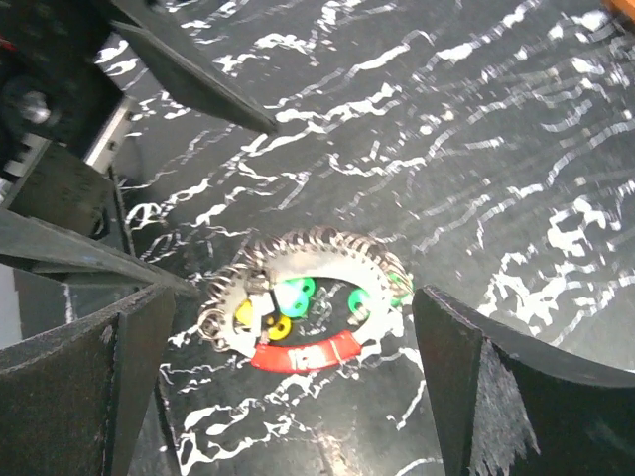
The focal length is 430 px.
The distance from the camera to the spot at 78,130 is 22 cm.
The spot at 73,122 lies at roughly 22 cm from the camera.
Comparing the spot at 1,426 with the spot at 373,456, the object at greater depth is the spot at 373,456.
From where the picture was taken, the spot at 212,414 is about 32 cm away.
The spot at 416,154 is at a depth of 35 cm.
